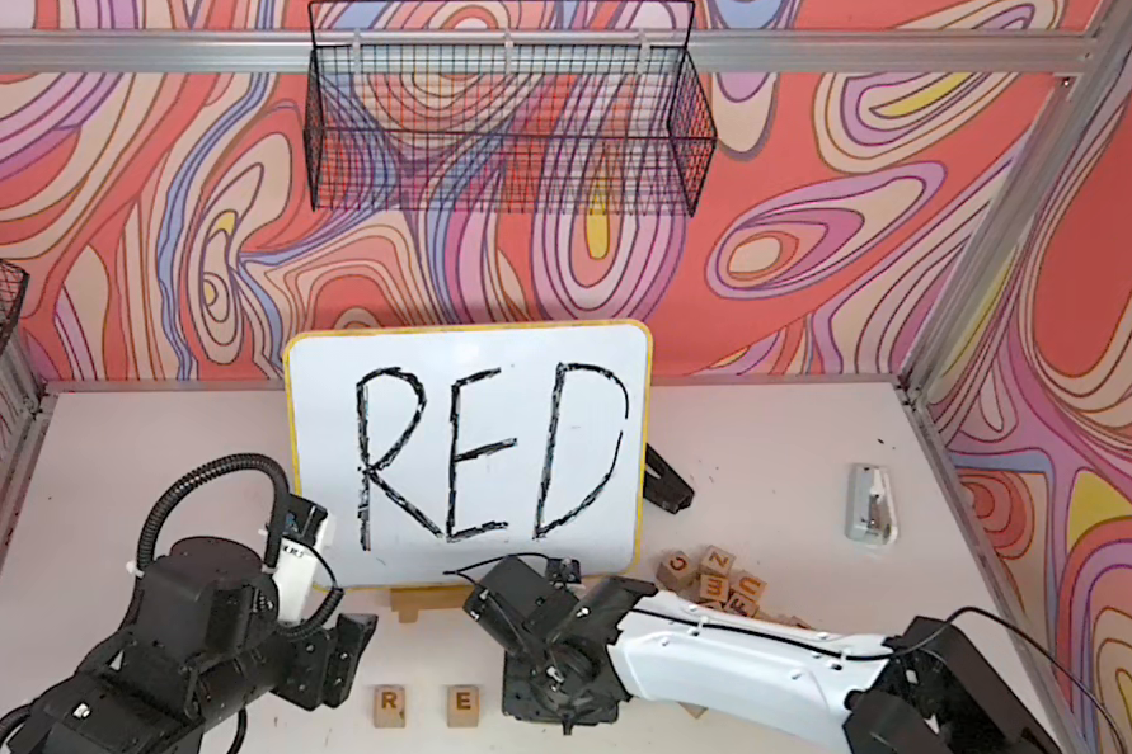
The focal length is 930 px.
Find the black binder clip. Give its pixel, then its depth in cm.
(666, 485), 109.6 cm
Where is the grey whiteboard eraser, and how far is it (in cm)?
(872, 494), 108.6 cm
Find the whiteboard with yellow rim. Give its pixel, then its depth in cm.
(423, 455), 91.2 cm
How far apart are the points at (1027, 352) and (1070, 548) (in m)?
0.226
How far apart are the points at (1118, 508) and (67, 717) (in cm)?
94.4
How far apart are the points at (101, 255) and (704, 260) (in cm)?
72.8
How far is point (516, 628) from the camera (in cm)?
71.8
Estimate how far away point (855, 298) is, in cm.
117.5
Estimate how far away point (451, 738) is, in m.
0.918
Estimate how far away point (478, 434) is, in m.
0.903
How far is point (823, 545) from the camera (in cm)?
106.2
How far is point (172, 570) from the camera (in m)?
0.542
